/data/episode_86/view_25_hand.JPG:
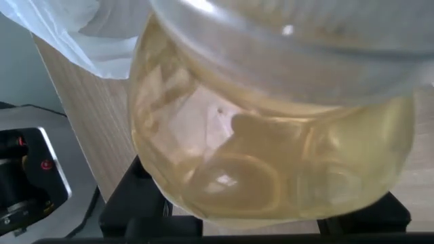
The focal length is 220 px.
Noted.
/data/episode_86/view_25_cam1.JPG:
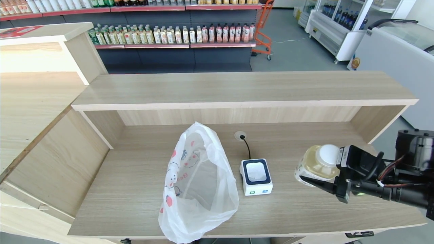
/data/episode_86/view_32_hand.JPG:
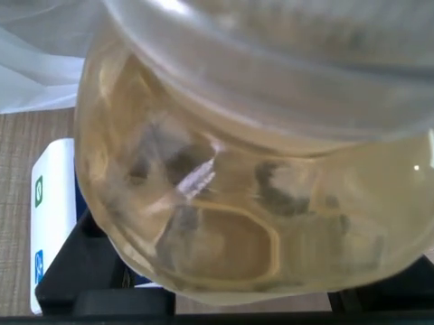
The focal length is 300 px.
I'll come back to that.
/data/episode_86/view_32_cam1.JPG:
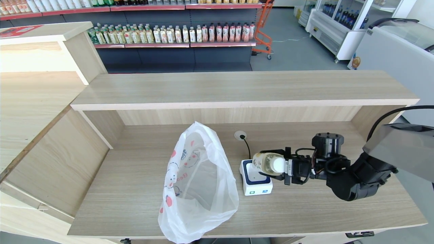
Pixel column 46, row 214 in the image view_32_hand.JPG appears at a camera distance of 6.0 inches.
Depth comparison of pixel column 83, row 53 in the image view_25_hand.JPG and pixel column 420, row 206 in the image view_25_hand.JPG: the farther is pixel column 420, row 206 in the image view_25_hand.JPG.
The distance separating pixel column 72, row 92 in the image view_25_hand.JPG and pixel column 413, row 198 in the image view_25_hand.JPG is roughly 24.4 inches.
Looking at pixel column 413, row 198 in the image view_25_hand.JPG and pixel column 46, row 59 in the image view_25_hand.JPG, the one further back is pixel column 413, row 198 in the image view_25_hand.JPG.
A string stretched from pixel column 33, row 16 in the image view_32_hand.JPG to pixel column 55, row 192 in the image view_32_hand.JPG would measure 7.0 inches.
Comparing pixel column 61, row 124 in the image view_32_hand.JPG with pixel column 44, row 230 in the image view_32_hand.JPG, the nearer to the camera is pixel column 44, row 230 in the image view_32_hand.JPG.
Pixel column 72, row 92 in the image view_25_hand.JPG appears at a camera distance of 12.4 inches.
